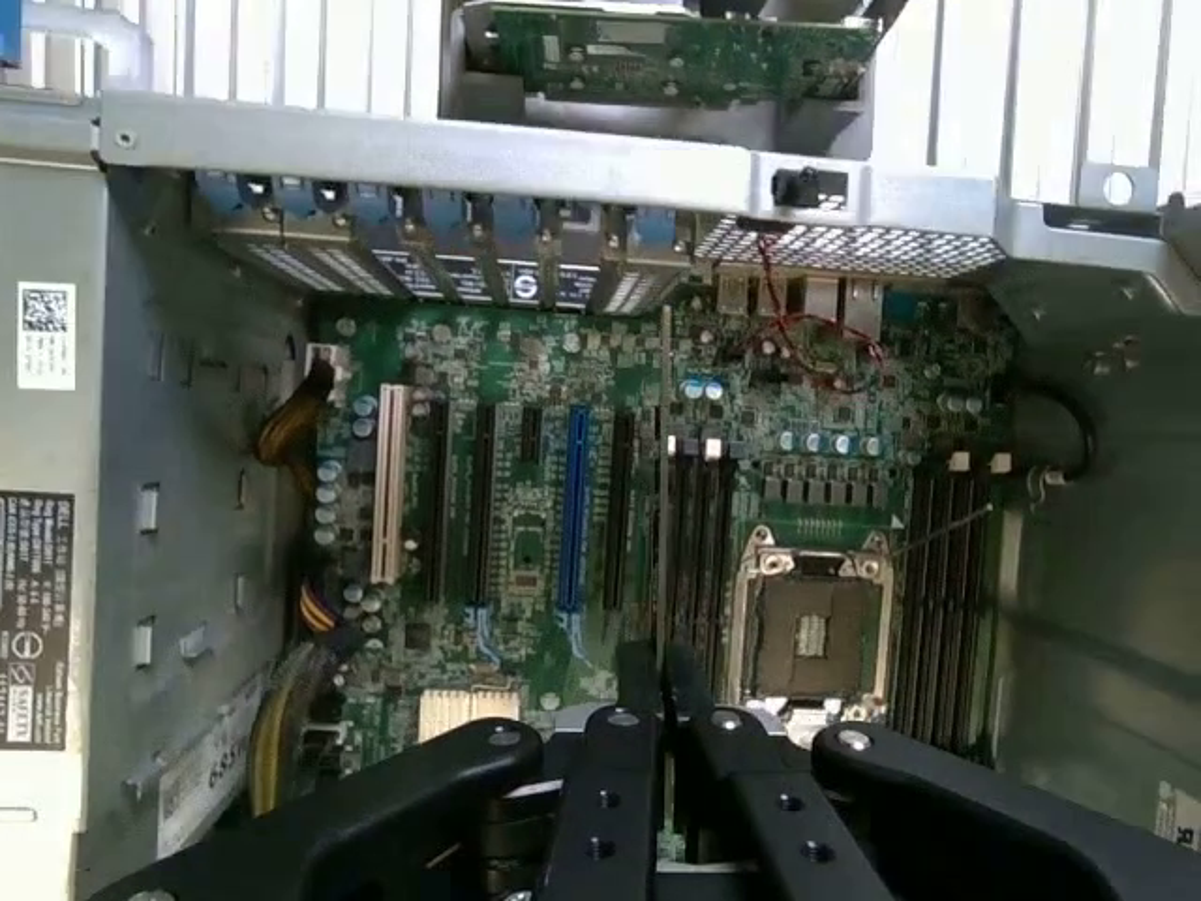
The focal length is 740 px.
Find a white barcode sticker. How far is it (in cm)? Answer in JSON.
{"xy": [44, 336], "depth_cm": 18.0}
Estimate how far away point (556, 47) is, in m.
0.297
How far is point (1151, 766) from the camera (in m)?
0.275
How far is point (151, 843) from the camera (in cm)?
22.6
